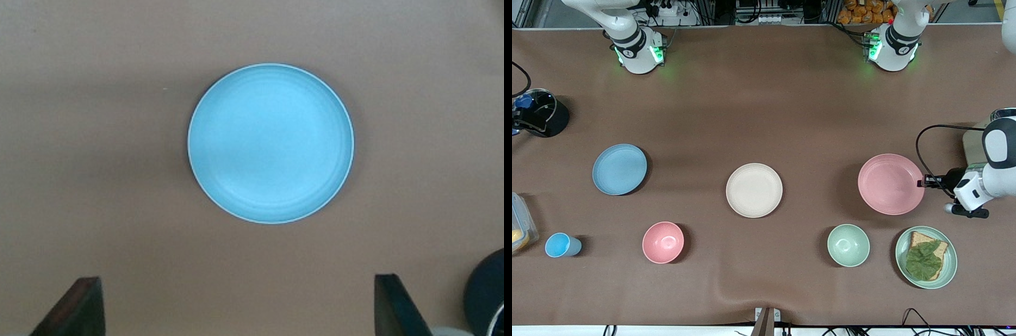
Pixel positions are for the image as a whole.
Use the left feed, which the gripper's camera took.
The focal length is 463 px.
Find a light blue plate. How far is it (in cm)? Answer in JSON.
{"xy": [271, 143], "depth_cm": 57.0}
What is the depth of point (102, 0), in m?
0.55
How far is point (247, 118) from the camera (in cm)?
56.4
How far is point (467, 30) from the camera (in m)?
0.54
